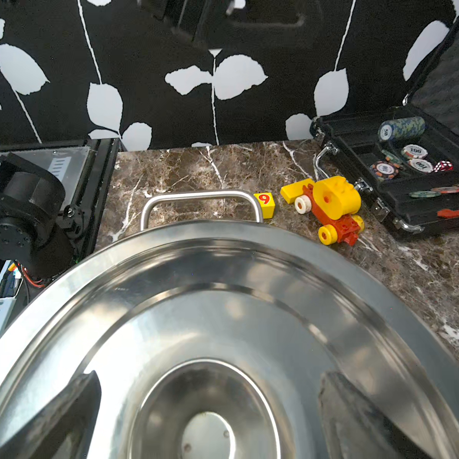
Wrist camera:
**After a 10 centimeters push forward along its pointing axis, is the end effector still shy of the yellow-and-red toy at <330, 198>?**
yes

**Give the horizontal offset in the image from the fingertips to the yellow-and-red toy at <330, 198>. In cm, please.**
17.4 centimeters right, more or less.

**how far is the small yellow block at <292, 190> off the gripper centerline, left or right? In cm, please.**
Maybe 14.3 centimeters right.

